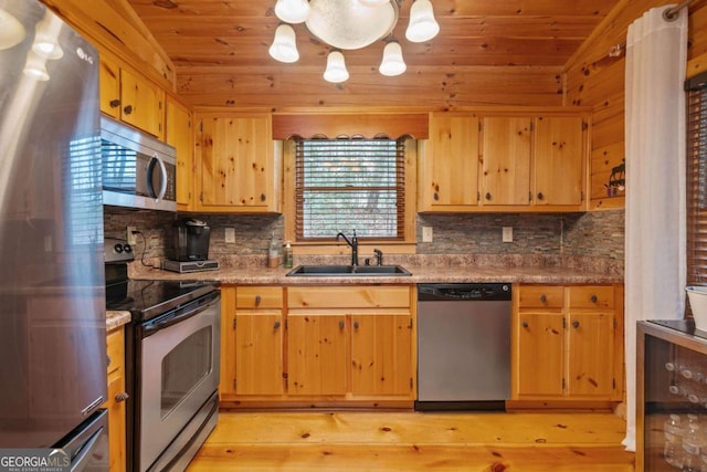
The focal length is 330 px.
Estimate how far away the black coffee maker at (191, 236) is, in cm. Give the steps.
Edges: (191, 217), (191, 261)
Physical span: about 31.0 cm
Span in the image = 261 - 217 = 44 px
Distance = focal length * physical span / span in the image = 330 * 31.0 / 44 = 232.5 cm
